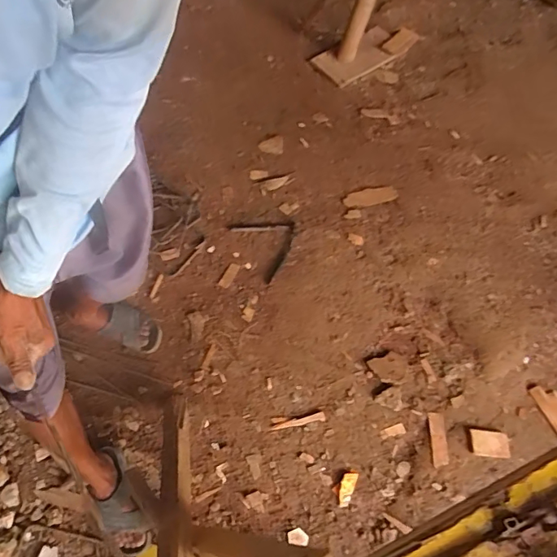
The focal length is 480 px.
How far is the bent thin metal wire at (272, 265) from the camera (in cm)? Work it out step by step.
Edge pixels: (226, 228), (296, 228)
Physical size ≈ 21.0 cm
Size in the image = 296 − 226 = 70 px
Depth = focal length × physical size ÷ size in the image = 480 × 21.0 ÷ 70 = 144.0 cm
